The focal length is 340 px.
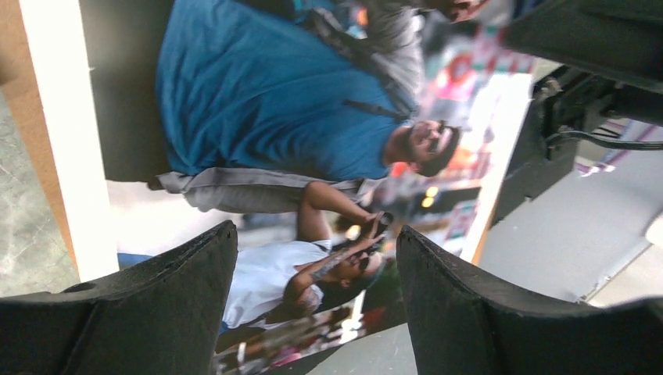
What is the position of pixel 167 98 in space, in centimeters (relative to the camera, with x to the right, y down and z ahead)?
(-7.0, -3.9, 14.5)

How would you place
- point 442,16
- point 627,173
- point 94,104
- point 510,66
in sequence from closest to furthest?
point 94,104, point 442,16, point 510,66, point 627,173

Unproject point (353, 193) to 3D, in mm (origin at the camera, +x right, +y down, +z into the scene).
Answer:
(14, 2, 217)

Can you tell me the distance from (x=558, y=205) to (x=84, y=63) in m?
0.444

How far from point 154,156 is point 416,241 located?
121 mm

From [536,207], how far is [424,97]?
9.27 inches

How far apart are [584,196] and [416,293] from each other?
408 millimetres

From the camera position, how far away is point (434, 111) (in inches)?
8.49

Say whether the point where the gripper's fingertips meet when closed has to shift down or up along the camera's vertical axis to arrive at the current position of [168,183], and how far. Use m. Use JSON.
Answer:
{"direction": "up", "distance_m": 0.021}

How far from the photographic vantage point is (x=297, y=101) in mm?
173

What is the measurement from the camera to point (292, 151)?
0.605ft

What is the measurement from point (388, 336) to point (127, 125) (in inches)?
11.51

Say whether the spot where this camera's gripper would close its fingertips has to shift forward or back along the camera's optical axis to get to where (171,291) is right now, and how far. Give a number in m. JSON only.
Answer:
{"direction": "back", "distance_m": 0.062}

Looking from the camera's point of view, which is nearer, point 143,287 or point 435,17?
point 143,287

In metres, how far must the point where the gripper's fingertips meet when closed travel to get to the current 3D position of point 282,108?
0.065

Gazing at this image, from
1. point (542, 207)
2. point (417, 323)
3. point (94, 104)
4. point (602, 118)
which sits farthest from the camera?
point (542, 207)

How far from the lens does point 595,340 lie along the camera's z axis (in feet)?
0.138

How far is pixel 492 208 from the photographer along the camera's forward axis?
301mm

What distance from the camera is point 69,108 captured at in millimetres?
132

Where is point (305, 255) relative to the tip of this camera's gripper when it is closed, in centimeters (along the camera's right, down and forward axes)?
(-1.1, 2.6, 7.4)

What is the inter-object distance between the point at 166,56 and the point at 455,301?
140mm

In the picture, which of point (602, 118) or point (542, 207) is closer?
point (602, 118)

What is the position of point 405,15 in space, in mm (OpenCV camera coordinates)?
(40, -93, 179)

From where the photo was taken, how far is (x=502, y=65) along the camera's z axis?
0.733ft

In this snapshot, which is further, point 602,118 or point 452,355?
point 602,118

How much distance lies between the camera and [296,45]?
0.160 meters

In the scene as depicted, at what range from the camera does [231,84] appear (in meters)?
0.155
